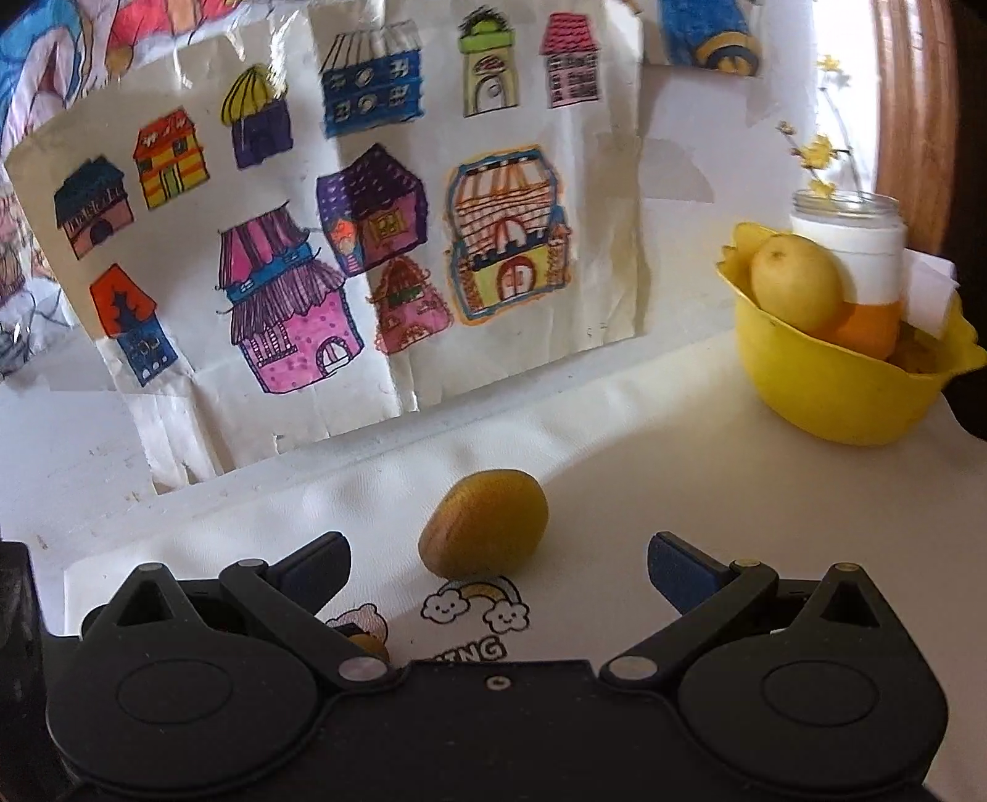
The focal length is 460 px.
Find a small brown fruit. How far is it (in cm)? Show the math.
Location: (488, 524)
Edge pixels: (422, 531), (548, 516)
Size in the image = sqrt((548 - 422)^2 + (531 - 516)^2) = 127 px
Physical size ≈ 6.5 cm
Distance = focal length * physical size / size in the image = 460 * 6.5 / 127 = 23.5 cm
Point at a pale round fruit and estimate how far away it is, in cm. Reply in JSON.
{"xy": [796, 285], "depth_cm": 19.7}
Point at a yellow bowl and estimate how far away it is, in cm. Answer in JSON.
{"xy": [838, 393], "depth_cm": 22.0}
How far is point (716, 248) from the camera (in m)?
0.326
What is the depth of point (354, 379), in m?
0.282
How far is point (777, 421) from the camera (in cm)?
29.1
